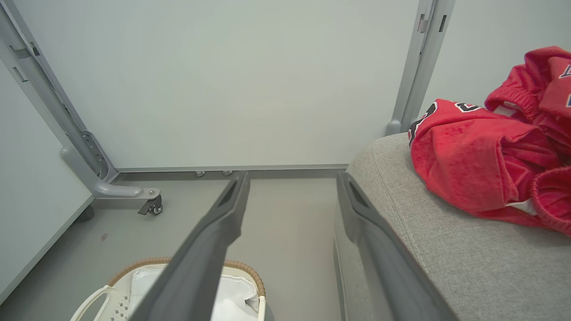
> Which sits further from the lens, the spot at (196, 156) or the seat at pixel (469, 249)?
The spot at (196, 156)
> Work out how far the spot at (134, 96) is from the camera's viewpoint.
Roughly 628 millimeters
> What depth does the camera see the spot at (87, 242) at?
Roughly 640 millimeters
